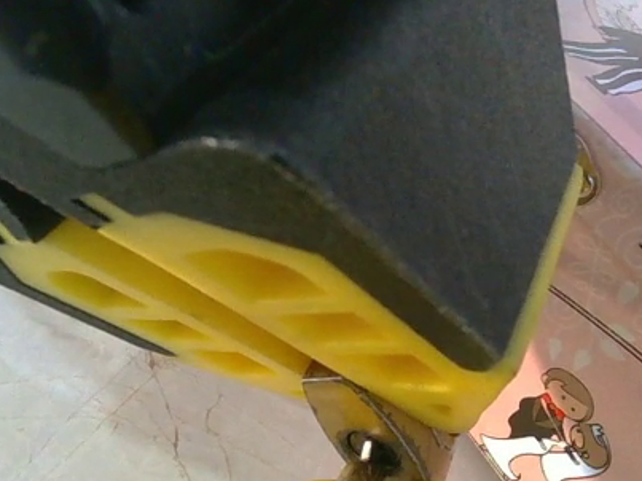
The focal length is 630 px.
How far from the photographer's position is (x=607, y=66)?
0.156m

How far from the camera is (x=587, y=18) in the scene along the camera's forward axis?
0.175 meters

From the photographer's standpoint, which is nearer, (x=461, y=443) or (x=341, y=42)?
(x=341, y=42)

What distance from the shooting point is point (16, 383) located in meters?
0.146

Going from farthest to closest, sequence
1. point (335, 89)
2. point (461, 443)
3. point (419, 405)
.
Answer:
1. point (461, 443)
2. point (419, 405)
3. point (335, 89)

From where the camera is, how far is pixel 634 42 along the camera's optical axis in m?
0.175

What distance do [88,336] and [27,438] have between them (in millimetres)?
29

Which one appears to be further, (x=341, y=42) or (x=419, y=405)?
(x=419, y=405)

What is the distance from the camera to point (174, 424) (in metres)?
0.151

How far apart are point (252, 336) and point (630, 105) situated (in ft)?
0.381

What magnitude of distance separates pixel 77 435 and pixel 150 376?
0.072 feet

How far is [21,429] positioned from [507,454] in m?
0.125

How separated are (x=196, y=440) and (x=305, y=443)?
27mm

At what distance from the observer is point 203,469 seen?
0.145 m

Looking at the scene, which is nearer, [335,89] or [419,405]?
[335,89]

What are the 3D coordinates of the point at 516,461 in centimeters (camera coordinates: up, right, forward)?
(-6.3, 5.6, 17.1)

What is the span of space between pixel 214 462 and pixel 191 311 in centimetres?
9.2

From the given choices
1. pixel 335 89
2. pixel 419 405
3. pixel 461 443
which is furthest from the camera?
pixel 461 443

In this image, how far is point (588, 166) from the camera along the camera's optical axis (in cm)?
13.0

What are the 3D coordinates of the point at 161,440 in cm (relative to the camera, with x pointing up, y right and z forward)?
(-4.7, -3.7, 14.7)

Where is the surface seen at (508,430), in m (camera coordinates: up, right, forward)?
(-0.055, 0.054, 0.175)

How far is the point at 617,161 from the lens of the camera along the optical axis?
125mm

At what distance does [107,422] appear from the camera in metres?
0.146
